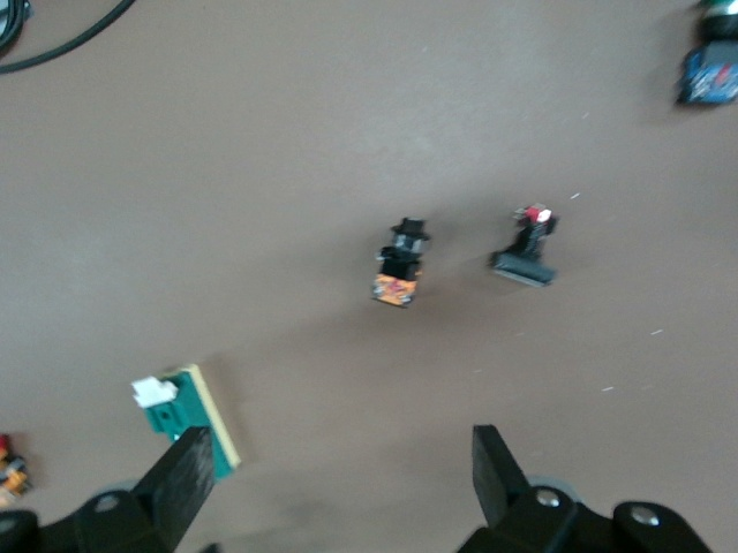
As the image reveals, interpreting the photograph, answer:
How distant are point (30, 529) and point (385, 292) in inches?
12.44

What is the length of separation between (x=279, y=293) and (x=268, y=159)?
0.127 metres

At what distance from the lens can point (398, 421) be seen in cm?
45.1

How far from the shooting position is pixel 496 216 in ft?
1.295

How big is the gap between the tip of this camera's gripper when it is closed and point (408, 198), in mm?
275

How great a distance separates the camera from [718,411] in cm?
40.6

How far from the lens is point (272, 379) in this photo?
1.509ft

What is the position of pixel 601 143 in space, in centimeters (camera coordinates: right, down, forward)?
(19.2, -11.3, 37.1)

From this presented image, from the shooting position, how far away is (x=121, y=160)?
43.0cm

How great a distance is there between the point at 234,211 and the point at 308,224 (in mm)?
73

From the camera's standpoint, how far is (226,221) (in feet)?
1.410

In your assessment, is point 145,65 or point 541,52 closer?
point 541,52

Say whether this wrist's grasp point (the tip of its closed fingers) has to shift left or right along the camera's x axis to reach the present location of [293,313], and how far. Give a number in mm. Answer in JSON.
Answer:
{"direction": "left", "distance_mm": 66}

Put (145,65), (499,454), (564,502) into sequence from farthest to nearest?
(145,65), (499,454), (564,502)

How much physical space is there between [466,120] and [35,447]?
23.72 inches

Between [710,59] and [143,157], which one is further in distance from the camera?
[143,157]

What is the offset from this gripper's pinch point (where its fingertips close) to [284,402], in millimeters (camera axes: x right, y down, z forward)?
(-80, 70, 300)

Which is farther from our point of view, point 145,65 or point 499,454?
point 145,65

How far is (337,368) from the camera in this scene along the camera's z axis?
448 millimetres

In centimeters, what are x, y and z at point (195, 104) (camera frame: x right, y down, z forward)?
(-16.3, -16.1, 40.9)

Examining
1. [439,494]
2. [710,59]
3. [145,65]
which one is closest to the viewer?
[710,59]

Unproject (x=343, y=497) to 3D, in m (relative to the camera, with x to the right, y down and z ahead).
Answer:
(-0.031, 0.237, 0.480)

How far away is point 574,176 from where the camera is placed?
379 millimetres

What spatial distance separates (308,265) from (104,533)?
34.1 cm

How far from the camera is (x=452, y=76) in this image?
375 millimetres

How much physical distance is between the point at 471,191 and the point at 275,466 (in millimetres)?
352

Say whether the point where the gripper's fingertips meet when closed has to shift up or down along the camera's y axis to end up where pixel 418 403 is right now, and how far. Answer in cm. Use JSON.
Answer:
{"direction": "down", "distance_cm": 6.5}
